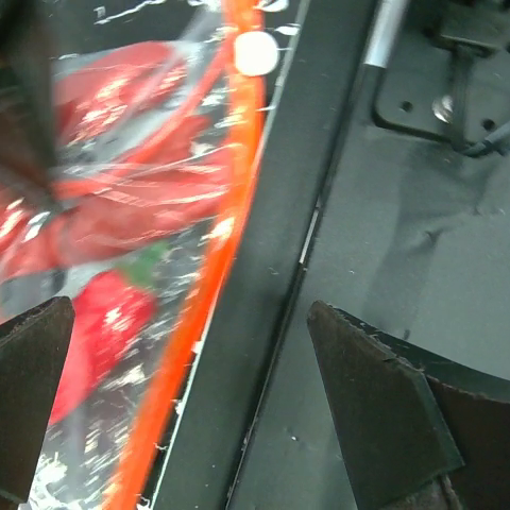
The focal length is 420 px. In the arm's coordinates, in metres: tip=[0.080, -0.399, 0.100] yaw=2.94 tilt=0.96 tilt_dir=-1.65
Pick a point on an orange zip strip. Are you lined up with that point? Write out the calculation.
Orange zip strip: pixel (211, 256)
Where the gripper would land if lowered straight down: (222, 305)
Gap right in the image ≈ -0.005 m
Gap up in the image ≈ 0.028 m
Image right, in the arm's axes = (cos(yaw), sin(yaw)) = (cos(2.94), sin(2.94)) = (-0.980, 0.200)
Image up, in the arm's axes = (-sin(yaw), cos(yaw)) = (-0.200, -0.980)
Move = gap right × image right + gap up × image up = -0.005 × (-0.980, 0.200) + 0.028 × (-0.200, -0.980) = (-0.001, -0.028) m
Target = tip + move = (0.080, -0.399) + (-0.001, -0.028) = (0.079, -0.427) m
Length of the move = √((-0.001)² + (-0.028)²) = 0.028 m
Lined up (within 0.02 m)? 0.028 ≥ 0.02, so no
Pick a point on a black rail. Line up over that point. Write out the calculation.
Black rail: pixel (284, 320)
Where the gripper would land if lowered straight down: (222, 305)
Gap right in the image ≈ 0.035 m
Gap up in the image ≈ -0.008 m
Image right, in the arm's axes = (cos(yaw), sin(yaw)) = (cos(2.94), sin(2.94)) = (-0.980, 0.200)
Image up, in the arm's axes = (-sin(yaw), cos(yaw)) = (-0.200, -0.980)
Move = gap right × image right + gap up × image up = 0.035 × (-0.980, 0.200) + (-0.008) × (-0.200, -0.980) = (-0.033, 0.015) m
Target = tip + move = (0.080, -0.399) + (-0.033, 0.015) = (0.047, -0.384) m
Length of the move = √((-0.033)² + 0.015²) = 0.036 m
Lined up to begin with (within 0.02 m)? 0.036 ≥ 0.02, so no
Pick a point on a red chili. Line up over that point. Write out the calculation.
Red chili: pixel (101, 324)
Where the gripper would land if lowered straight down: (222, 305)
Gap right in the image ≈ -0.068 m
Gap up in the image ≈ -0.012 m
Image right, in the arm's axes = (cos(yaw), sin(yaw)) = (cos(2.94), sin(2.94)) = (-0.980, 0.200)
Image up, in the arm's axes = (-sin(yaw), cos(yaw)) = (-0.200, -0.980)
Move = gap right × image right + gap up × image up = -0.068 × (-0.980, 0.200) + (-0.012) × (-0.200, -0.980) = (0.069, -0.002) m
Target = tip + move = (0.080, -0.399) + (0.069, -0.002) = (0.149, -0.401) m
Length of the move = √(0.069² + (-0.002)²) = 0.069 m
Lined up to begin with (within 0.02 m)? 0.069 ≥ 0.02, so no
